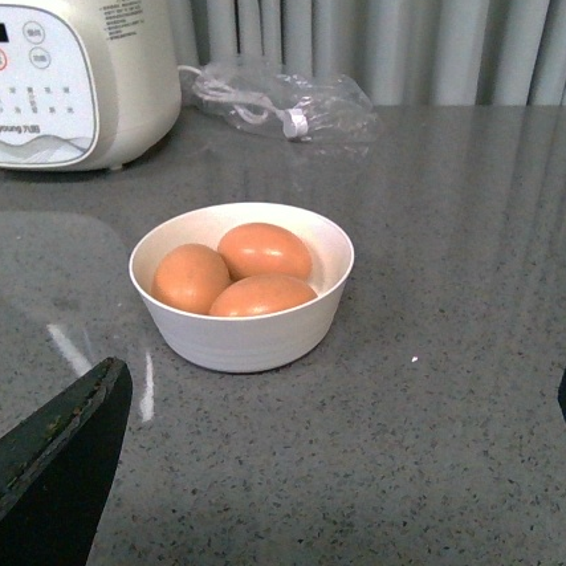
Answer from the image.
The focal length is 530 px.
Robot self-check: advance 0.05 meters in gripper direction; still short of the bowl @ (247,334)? Yep.
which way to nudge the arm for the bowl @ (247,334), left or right Left.
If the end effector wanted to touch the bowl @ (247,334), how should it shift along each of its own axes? Left: 0.029 meters, down: 0.082 meters and forward: 0.114 meters.
